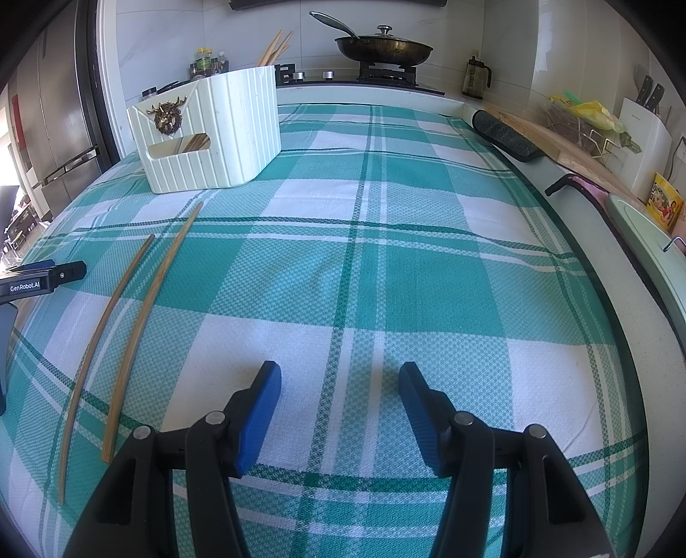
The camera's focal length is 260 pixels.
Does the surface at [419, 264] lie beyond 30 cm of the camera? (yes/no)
No
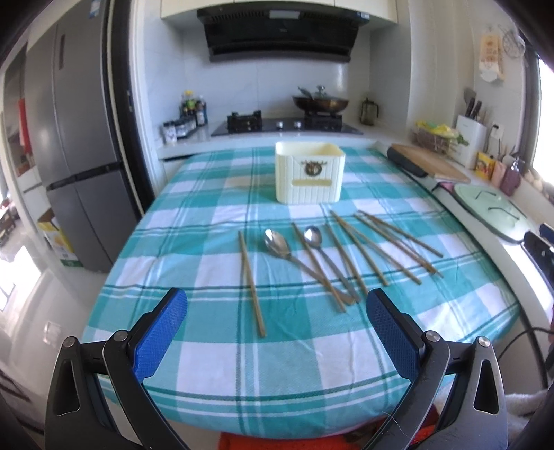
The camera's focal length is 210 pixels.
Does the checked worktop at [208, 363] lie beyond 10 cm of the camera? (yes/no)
Yes
